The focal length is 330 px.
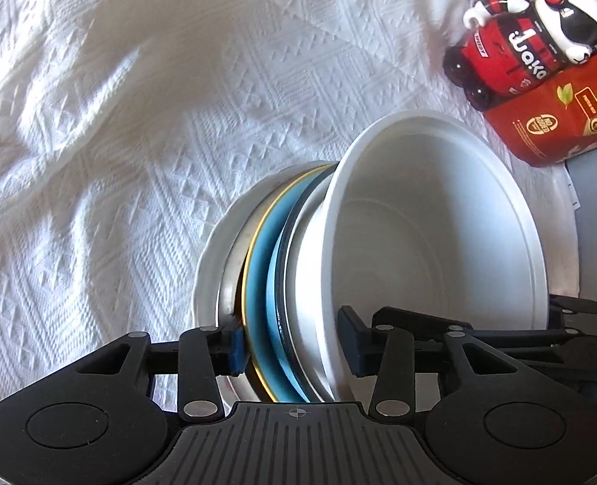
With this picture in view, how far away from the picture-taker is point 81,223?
0.169 m

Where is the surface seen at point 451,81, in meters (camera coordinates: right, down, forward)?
(0.199, -0.207, 0.355)

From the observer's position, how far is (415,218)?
17.1 centimetres

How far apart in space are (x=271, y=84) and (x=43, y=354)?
0.260m

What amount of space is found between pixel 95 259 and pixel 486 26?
0.438 m

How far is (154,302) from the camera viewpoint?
188 millimetres

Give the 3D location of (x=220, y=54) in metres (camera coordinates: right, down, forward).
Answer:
(-0.062, -0.149, 0.226)

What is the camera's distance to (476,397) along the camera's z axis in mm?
58

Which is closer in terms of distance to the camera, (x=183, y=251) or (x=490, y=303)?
(x=490, y=303)

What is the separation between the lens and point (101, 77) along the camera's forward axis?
0.165m

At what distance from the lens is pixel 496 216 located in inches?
5.74

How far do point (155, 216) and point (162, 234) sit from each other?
1.3 centimetres

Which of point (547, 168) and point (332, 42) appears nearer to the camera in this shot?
point (332, 42)

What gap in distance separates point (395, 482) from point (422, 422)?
18 millimetres

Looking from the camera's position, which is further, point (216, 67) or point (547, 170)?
point (547, 170)

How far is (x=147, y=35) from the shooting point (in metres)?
0.181

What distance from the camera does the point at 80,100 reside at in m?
0.159
